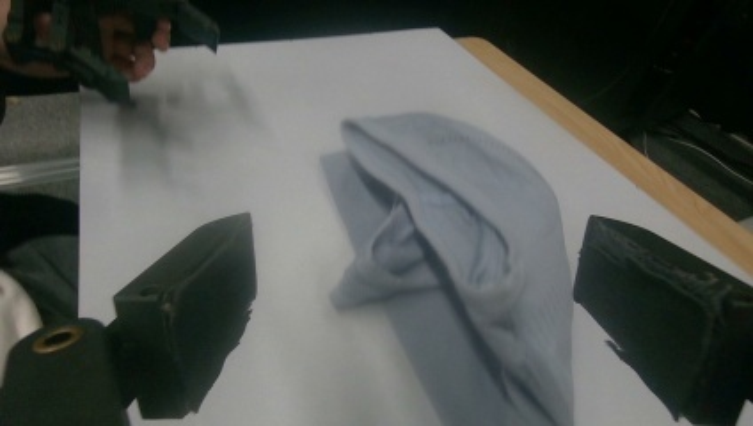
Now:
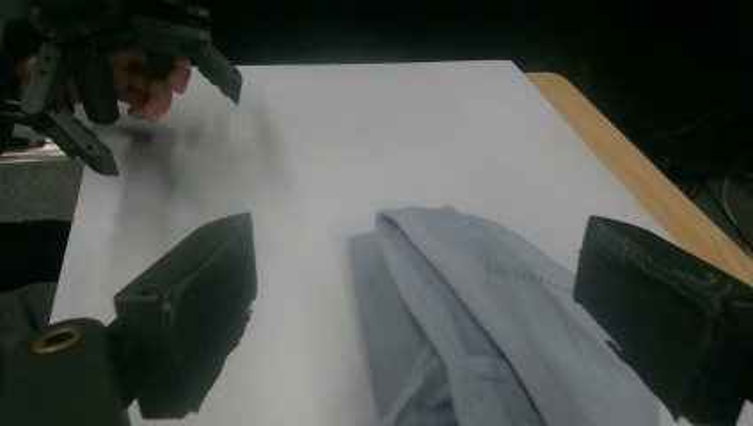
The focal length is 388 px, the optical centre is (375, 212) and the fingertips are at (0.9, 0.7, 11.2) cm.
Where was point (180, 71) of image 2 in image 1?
[161, 32]
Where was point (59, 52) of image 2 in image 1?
[68, 8]
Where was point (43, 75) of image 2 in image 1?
[60, 24]
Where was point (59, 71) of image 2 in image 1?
[70, 23]
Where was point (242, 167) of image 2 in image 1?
[221, 118]
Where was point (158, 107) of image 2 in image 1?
[146, 65]
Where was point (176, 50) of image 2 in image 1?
[158, 10]
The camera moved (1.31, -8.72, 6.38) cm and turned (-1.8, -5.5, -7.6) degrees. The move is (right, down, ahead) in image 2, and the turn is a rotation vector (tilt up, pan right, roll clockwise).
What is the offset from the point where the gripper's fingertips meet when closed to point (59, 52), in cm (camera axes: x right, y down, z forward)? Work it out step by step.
Match in image 1: (68, 8)
Lens distortion: small
Without the rotation = (68, 8) rotated by (1.8, 5.5, 7.6) degrees = (148, -29)
Shift in x = 148 - 59 = 89 px
Pixels from centre = 148 - 375 = -227 px
Depth = (focal length * move right - pixels from centre * move ahead) / shift = (388 * 1.31 - (-227) * 6.38) / 89 = (508.28 - (-1448.26)) / 89 = 1956.54 / 89 = 22.0 cm
Right of the camera ≈ -18.2 cm
Down from the camera ≈ -9.2 cm
From the fingertips = (right, down, depth) - fingertips = (-18.2, -9.2, 22.0) - (0.9, 0.7, 11.2) = (-19.1, -9.9, 10.8) cm
Between the fingers? no
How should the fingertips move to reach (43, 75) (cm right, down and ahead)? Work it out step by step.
Match in image 1: (60, 24)
Lens distortion: small
Without the rotation = (60, 24) rotated by (1.8, 5.5, 7.6) degrees = (139, -14)
Shift in x = 139 - 43 = 96 px
Pixels from centre = 139 - 375 = -236 px
Depth = (focal length * move right - pixels from centre * move ahead) / shift = (388 * 1.31 - (-236) * 6.38) / 96 = (508.28 - (-1505.68)) / 96 = 2013.96 / 96 = 21.0 cm
Right of the camera ≈ -18.2 cm
Down from the camera ≈ -7.5 cm
From the fingertips = (right, down, depth) - fingertips = (-18.2, -7.5, 21.0) - (0.9, 0.7, 11.2) = (-19.1, -8.2, 9.8) cm
Between the fingers? no
